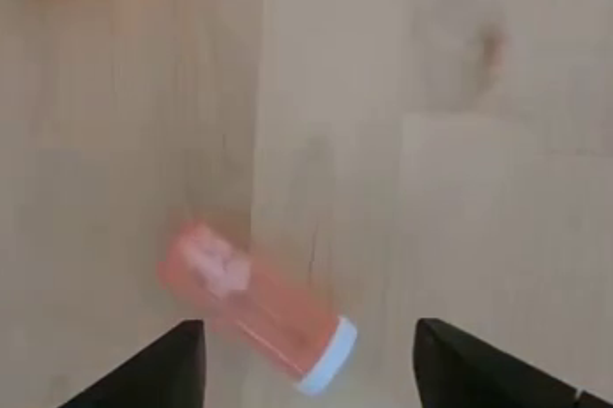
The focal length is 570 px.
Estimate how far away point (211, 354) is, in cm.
19.3
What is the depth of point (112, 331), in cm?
19.3
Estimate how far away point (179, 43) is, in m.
0.179
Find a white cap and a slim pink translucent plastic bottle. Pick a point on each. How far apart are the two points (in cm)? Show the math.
White cap: pixel (324, 371), depth ≈ 17.4 cm
Slim pink translucent plastic bottle: pixel (228, 283), depth ≈ 18.5 cm
Difference across the image ≈ 3.9 cm
Depth difference = 18.5 - 17.4 = 1.1 cm
Total distance = √(difference across the image² + depth difference²) = √(3.9² + 1.1²) = 4.1 cm
